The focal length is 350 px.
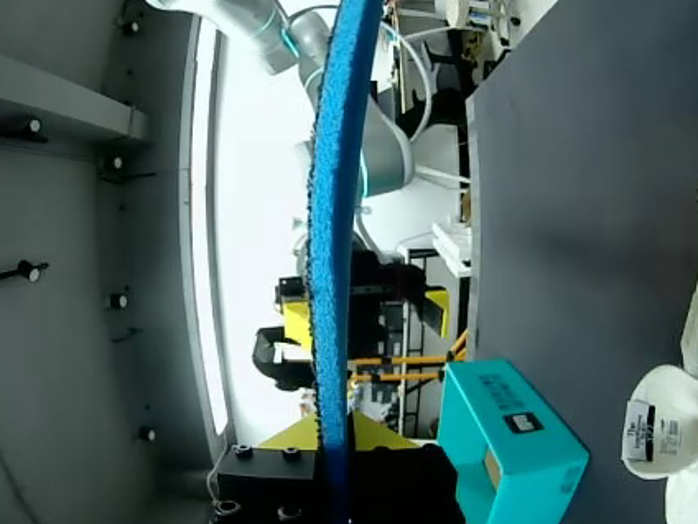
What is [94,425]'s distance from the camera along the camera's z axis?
2102 mm

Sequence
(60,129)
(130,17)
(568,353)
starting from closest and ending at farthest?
1. (568,353)
2. (60,129)
3. (130,17)

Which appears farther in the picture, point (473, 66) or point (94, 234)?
point (94, 234)

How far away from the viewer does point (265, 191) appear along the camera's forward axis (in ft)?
10.304

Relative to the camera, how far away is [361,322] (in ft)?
1.044

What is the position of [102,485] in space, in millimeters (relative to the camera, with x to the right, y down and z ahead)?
(-2106, 1886, 1954)

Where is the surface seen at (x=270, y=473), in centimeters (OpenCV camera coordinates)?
(-1.8, 5.0, 6.9)

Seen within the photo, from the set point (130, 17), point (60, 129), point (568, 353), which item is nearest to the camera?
point (568, 353)

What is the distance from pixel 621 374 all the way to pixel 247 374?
3535mm

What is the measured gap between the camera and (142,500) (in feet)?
8.085

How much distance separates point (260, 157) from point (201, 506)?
3.652 meters

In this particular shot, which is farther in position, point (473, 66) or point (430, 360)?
point (430, 360)

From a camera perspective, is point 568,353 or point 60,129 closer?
point 568,353

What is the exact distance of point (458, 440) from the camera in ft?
2.378

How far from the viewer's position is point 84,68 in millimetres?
1960

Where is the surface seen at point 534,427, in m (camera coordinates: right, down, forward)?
(0.281, 0.244, 0.427)

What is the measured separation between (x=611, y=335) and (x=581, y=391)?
10.6cm

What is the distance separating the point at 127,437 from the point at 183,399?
2.406 ft

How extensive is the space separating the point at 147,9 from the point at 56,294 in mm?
3070

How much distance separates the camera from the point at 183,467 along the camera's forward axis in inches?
120.45

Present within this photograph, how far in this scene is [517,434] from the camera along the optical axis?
0.419 meters

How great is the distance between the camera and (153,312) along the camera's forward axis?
9.578 ft

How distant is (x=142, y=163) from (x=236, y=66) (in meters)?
1.356
